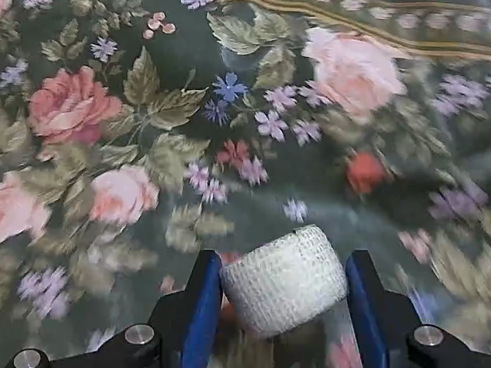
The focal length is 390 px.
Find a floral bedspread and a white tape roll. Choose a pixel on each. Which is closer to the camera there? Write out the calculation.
Floral bedspread: pixel (84, 112), depth: about 19.4 cm
White tape roll: pixel (283, 290), depth: about 9.5 cm
Comparison: 9.5 < 19.4
Closer to the camera: white tape roll
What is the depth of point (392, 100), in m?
0.193
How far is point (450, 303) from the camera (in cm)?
15.9
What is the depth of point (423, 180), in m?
0.183
